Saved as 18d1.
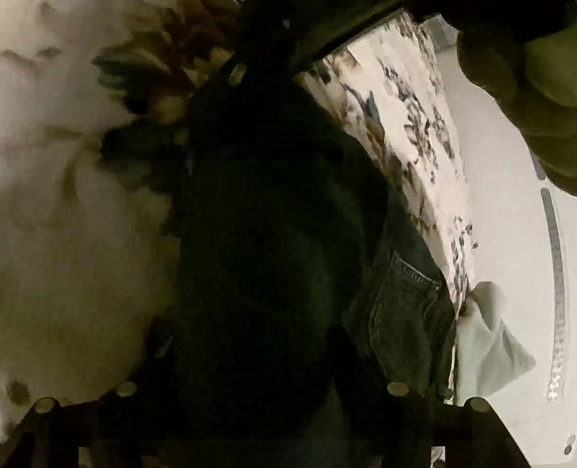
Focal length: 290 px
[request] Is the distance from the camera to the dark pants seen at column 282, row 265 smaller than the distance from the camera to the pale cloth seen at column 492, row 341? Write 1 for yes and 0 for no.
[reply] 1
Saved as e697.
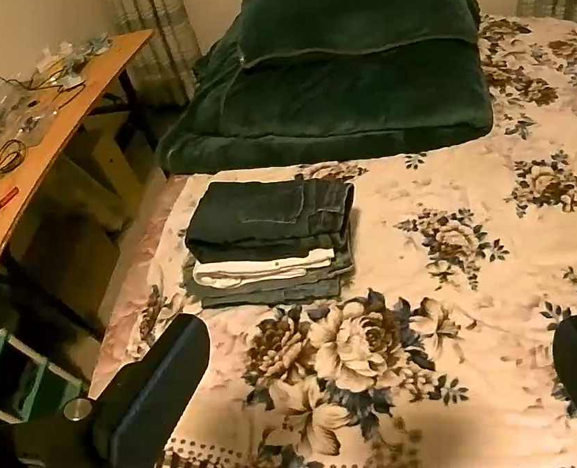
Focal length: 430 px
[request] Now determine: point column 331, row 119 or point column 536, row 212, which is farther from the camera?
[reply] point column 331, row 119
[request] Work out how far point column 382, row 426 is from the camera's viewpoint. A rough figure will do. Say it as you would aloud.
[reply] sixty-four centimetres
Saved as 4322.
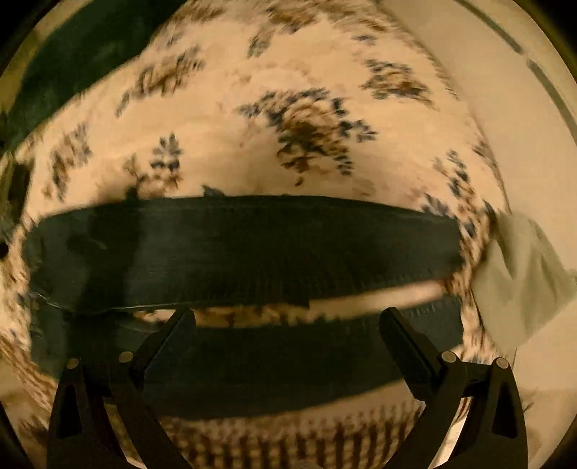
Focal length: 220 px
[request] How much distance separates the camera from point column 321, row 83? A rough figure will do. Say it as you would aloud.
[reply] twenty-one centimetres
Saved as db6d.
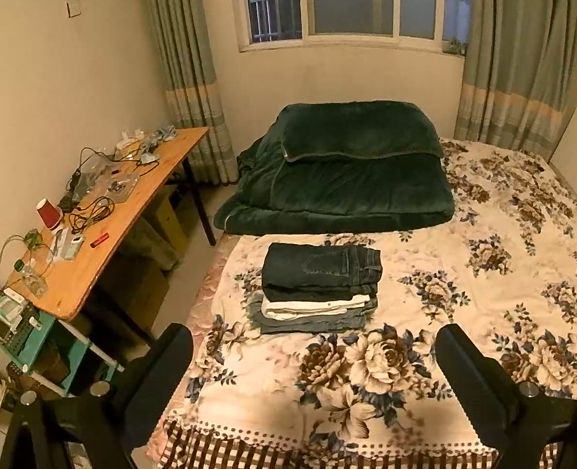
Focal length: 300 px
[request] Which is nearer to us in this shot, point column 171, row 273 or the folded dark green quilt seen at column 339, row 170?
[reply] the folded dark green quilt seen at column 339, row 170
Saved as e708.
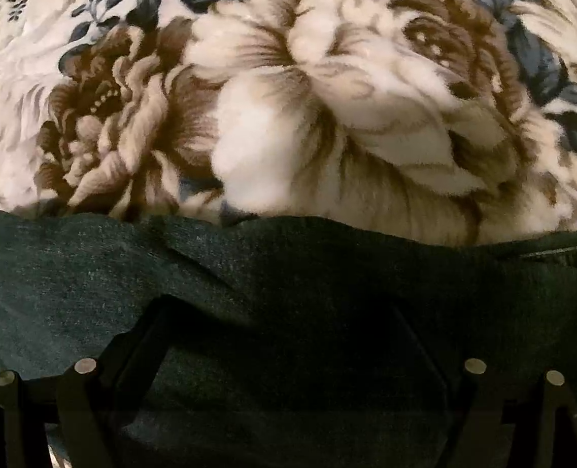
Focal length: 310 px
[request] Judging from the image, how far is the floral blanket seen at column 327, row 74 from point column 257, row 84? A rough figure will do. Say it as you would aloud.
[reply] three centimetres
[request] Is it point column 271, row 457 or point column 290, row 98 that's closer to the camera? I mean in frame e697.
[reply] point column 271, row 457
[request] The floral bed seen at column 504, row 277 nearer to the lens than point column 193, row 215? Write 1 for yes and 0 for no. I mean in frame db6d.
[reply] 1
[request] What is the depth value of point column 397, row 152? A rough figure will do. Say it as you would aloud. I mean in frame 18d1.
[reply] thirty-eight centimetres
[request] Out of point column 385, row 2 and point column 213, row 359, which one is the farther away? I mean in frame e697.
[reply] point column 385, row 2
